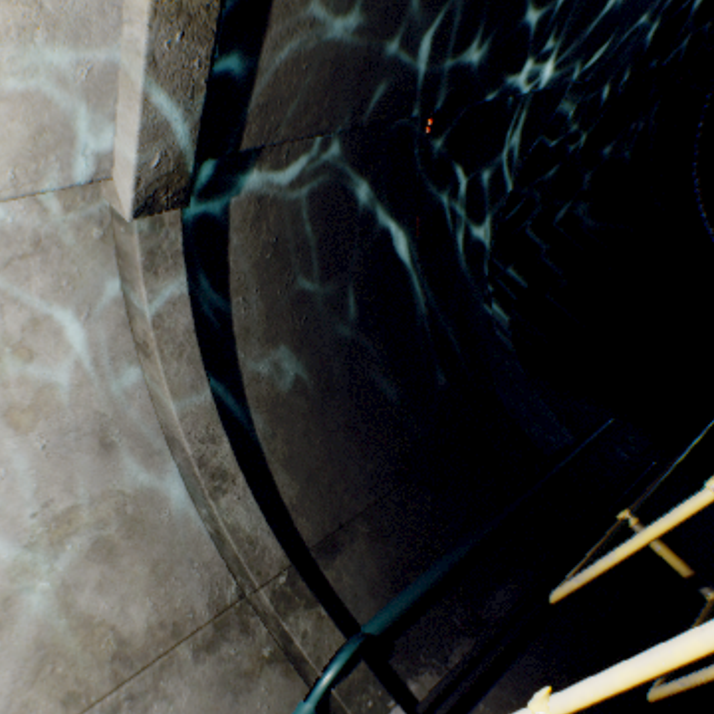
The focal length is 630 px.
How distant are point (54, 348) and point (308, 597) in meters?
1.92

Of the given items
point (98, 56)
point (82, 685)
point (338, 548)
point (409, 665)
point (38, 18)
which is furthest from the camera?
point (338, 548)

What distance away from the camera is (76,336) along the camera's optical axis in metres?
3.07

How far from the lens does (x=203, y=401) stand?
3427 millimetres

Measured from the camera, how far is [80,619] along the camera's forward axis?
295 centimetres

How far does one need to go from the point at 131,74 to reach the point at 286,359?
203cm

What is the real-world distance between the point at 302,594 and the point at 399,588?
0.81 m

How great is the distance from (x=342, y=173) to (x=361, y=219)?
0.40 metres

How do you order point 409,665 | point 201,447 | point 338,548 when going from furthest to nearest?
point 338,548
point 409,665
point 201,447

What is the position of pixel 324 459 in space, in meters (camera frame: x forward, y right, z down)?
(4.21, -0.24, 0.70)

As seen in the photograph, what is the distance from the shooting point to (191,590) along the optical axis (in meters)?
3.34

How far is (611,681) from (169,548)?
268 cm

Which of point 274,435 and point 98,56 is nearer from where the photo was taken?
point 98,56

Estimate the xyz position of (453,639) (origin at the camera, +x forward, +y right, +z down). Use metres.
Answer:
(3.91, 0.59, 1.79)

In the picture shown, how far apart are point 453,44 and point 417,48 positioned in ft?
1.13

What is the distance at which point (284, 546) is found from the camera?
3784 mm

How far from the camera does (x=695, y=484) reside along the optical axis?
6408mm

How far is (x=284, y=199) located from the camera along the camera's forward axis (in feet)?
12.8

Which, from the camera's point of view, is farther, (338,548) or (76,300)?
(338,548)

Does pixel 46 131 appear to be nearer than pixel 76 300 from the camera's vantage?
Yes

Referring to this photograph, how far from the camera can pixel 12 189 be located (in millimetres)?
2480

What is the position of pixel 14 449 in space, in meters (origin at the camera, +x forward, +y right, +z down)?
(2.89, -1.67, 0.45)

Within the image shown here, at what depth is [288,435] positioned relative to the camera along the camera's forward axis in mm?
4078
